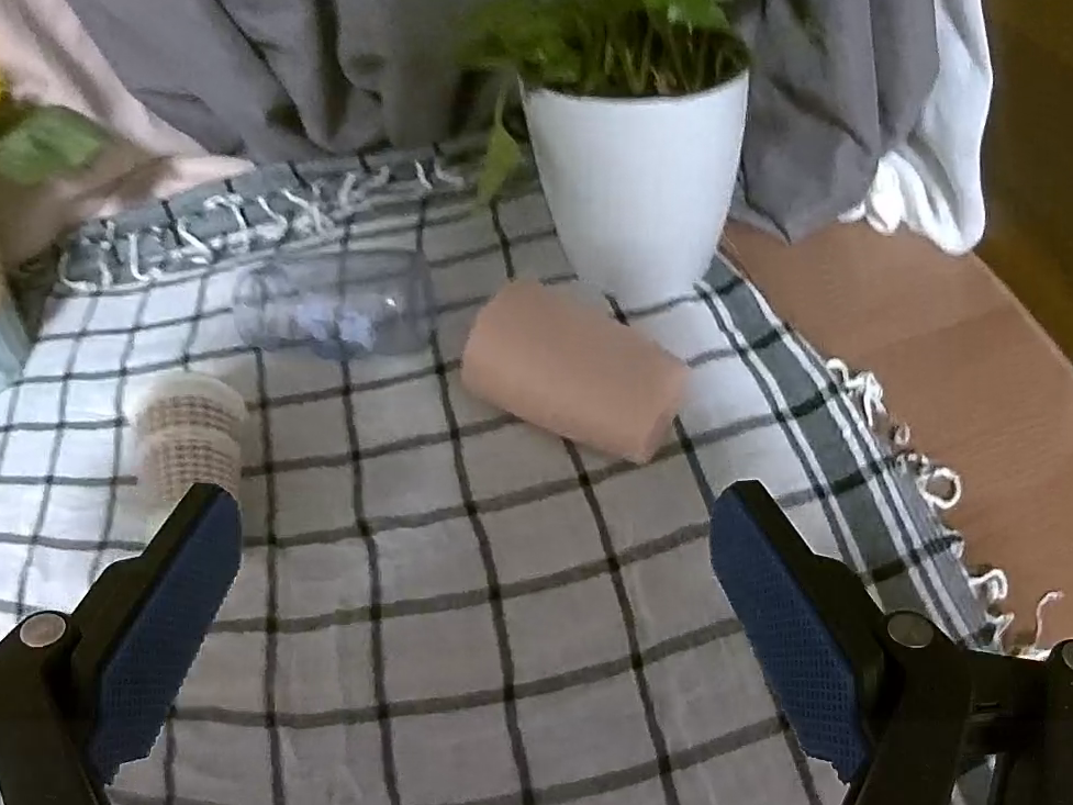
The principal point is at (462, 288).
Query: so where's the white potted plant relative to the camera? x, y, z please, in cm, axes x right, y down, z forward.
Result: (9.3, -7.3, 37.0)
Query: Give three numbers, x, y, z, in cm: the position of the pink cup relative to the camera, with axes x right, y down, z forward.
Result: (4.9, 3.4, 34.1)
